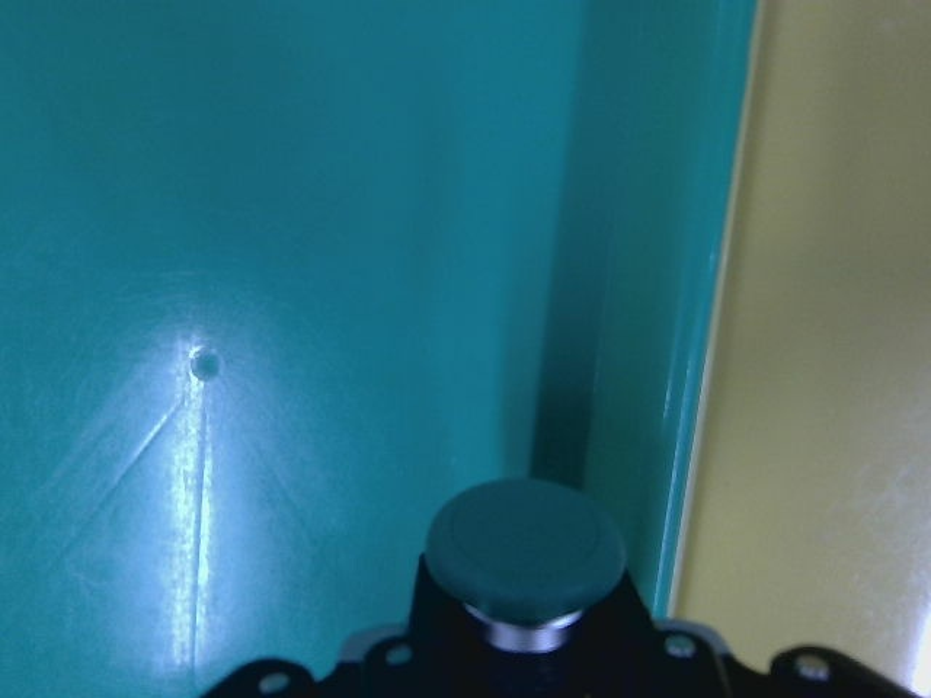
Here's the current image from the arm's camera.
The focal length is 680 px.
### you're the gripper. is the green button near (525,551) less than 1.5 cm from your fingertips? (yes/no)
No.

